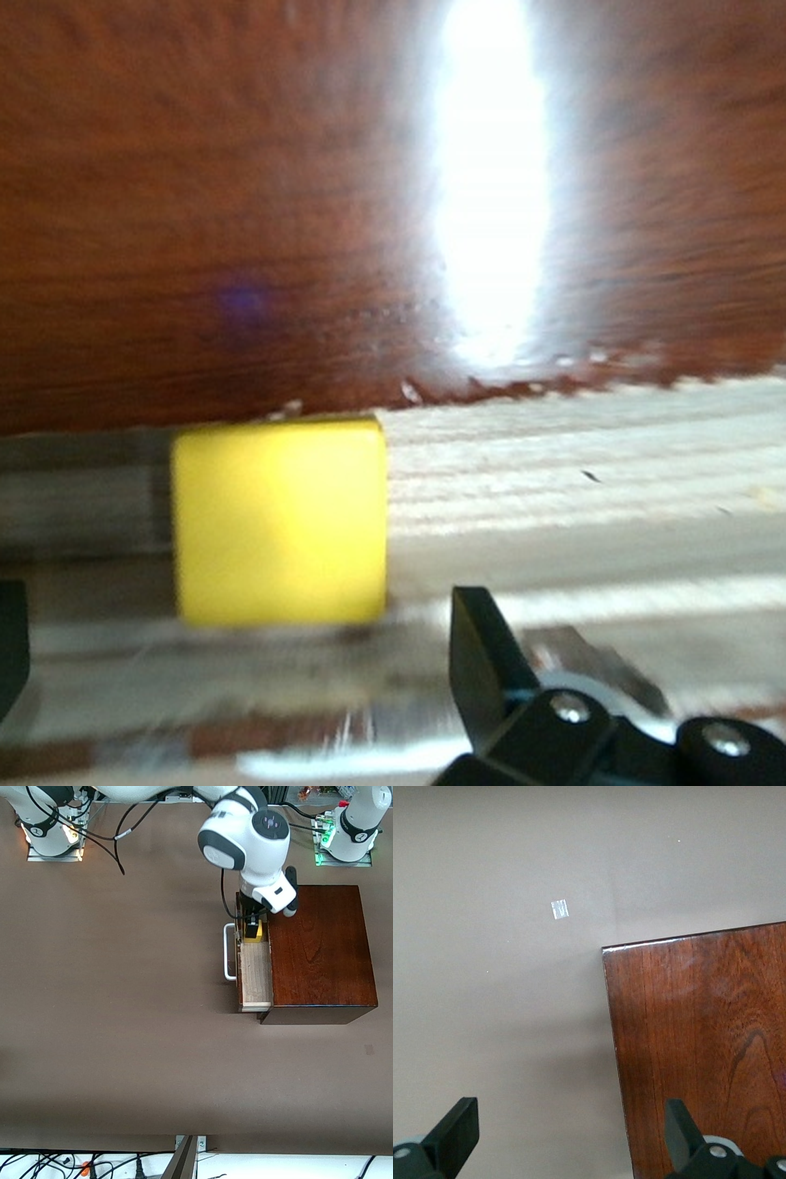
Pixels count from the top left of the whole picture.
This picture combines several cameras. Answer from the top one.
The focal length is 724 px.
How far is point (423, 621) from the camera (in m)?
0.177
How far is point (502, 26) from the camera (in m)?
0.117
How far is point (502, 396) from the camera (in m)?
0.125
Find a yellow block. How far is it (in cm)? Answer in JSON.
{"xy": [280, 523], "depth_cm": 16.8}
